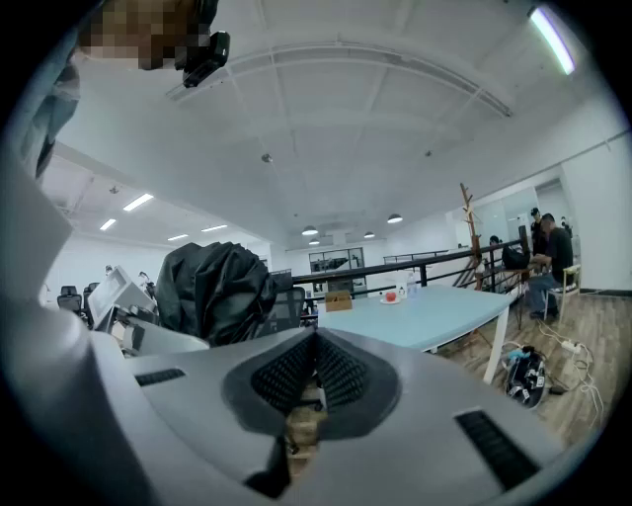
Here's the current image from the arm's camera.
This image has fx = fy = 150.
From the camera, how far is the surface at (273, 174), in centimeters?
327.1 centimeters

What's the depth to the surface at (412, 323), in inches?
25.0 inches

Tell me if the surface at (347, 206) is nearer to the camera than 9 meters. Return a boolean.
true

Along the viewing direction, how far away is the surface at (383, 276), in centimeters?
667.3 centimeters

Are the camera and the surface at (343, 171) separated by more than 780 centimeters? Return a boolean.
false

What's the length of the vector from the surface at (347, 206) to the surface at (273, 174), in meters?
3.084 meters

